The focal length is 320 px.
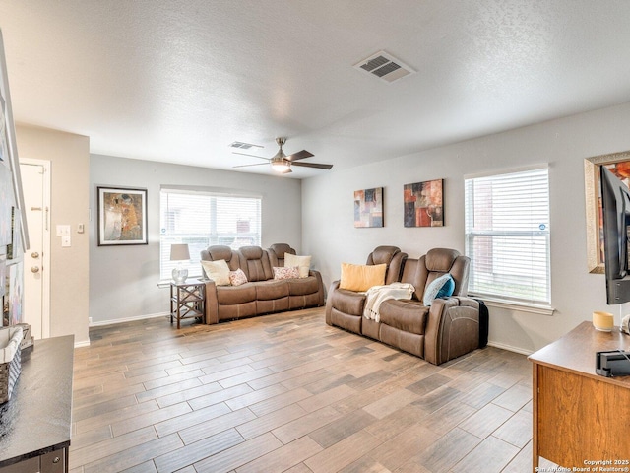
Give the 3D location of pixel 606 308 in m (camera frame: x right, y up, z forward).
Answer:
(2.80, -0.69, 3.04)

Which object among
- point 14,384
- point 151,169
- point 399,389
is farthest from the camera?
point 151,169

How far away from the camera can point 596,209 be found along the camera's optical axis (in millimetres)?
3092

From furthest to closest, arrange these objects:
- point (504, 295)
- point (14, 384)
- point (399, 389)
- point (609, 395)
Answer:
1. point (504, 295)
2. point (399, 389)
3. point (609, 395)
4. point (14, 384)

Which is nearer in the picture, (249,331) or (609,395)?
(609,395)

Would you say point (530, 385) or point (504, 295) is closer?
point (530, 385)

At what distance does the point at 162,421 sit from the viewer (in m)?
2.29

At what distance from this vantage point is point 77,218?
3.83 metres

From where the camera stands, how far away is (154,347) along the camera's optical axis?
3.81m

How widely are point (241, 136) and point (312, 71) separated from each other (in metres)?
1.78

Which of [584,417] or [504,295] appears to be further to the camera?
[504,295]

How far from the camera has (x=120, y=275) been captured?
16.4ft

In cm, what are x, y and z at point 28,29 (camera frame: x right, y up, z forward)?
(-169, 122, 186)

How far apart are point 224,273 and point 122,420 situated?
118 inches

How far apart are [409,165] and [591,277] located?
260 centimetres

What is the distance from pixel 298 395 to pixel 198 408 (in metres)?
0.79

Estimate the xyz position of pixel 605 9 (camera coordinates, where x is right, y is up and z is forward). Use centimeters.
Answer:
(158, 124, 172)

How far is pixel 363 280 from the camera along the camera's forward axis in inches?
182

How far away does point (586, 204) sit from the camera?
10.4 ft

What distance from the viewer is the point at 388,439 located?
206 cm

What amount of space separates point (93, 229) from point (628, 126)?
6605 millimetres

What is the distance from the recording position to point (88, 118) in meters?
3.29

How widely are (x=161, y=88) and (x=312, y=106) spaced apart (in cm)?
131
